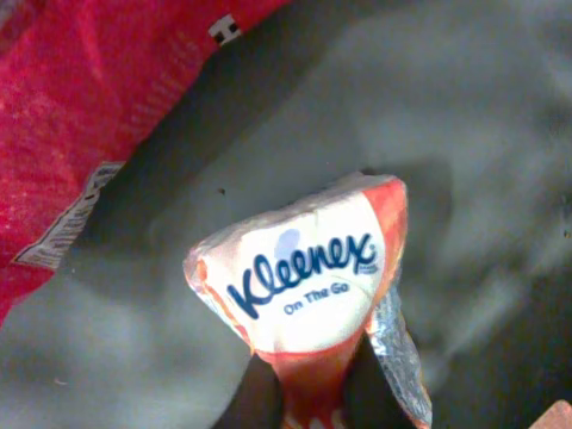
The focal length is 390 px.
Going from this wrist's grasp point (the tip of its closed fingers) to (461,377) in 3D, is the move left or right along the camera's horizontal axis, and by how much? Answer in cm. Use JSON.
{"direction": "right", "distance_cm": 4.7}

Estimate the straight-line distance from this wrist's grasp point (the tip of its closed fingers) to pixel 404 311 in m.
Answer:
0.032

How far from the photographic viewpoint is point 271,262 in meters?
0.076

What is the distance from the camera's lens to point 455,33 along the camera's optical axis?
103mm

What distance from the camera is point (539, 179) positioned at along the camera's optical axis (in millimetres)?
111

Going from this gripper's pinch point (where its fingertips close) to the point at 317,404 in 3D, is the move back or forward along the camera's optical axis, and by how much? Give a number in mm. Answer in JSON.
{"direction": "back", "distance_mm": 18}

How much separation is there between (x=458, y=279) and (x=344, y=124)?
57 mm

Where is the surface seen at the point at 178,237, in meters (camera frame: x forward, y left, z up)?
(0.100, 0.027, -0.006)

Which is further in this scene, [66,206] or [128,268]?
[128,268]

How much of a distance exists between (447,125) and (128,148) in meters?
0.082

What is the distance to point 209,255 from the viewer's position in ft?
0.265

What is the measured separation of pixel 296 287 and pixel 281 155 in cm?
3.9

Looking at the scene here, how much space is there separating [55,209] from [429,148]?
3.54 inches

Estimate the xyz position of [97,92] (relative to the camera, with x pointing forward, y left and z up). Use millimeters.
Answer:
(64, 30, 19)

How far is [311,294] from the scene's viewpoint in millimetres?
76

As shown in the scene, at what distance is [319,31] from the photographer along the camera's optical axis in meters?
0.098

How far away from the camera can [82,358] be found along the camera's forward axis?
0.101 meters

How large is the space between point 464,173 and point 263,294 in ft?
0.229

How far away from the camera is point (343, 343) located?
77mm

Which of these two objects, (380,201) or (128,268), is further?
(128,268)

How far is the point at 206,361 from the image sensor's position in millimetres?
105

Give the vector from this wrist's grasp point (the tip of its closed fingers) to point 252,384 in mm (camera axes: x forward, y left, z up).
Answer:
(-26, 13, 4)

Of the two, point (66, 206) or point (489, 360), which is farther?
point (489, 360)

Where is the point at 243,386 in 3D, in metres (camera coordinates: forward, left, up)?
(0.069, 0.007, -0.031)

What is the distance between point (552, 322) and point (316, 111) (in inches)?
3.84
